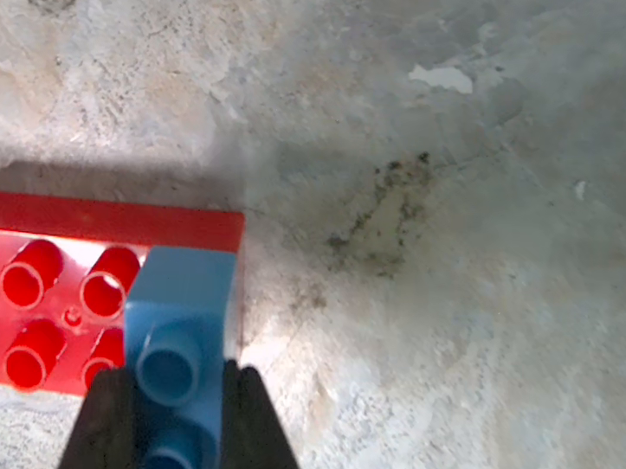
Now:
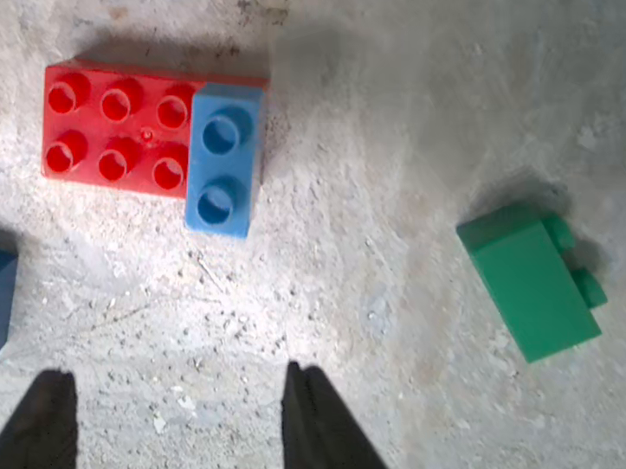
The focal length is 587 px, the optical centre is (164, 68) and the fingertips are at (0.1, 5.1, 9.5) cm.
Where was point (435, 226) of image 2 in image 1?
out of view
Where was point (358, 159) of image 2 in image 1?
[487, 468]
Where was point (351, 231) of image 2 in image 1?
out of view
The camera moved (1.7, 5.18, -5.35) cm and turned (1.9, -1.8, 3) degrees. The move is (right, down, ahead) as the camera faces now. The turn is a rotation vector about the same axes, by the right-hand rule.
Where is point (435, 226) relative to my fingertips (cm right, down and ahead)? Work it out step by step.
Match in image 1: out of view, so can't triangulate
Depth ≈ 16.5 cm
Right of the camera ≈ 7.6 cm
Down from the camera ≈ 4.2 cm
Offset = (right, down, depth) − fingertips = (7.6, 4.2, 16.5) − (0.1, 5.1, 9.5) = (7.5, -0.9, 7.0) cm
Would the fingertips close on that exact spot? no
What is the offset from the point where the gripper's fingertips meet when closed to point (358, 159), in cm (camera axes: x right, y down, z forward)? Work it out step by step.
Match in image 1: (487, 468)
Lens distortion: small
With the camera's turn undone = (487, 468) rotated by (-1.9, 1.8, -3) degrees = (542, 486)
Disparity in y = 486 − 159 = 327 px
Pixels from centre = 486 − 68 = 418 px
Depth = (focal length × move down − pixels from centre × move ahead) / disparity = (587 × 5.18 − 418 × (-5.35)) / 327 = (3040.66 − (-2236.3)) / 327 = 5276.96 / 327 = 16.1 cm
Right of the camera ≈ 5.3 cm
Down from the camera ≈ 2.3 cm
Offset = (right, down, depth) − fingertips = (5.3, 2.3, 16.1) − (0.1, 5.1, 9.5) = (5.2, -2.8, 6.6) cm
Would the fingertips close on that exact spot? no
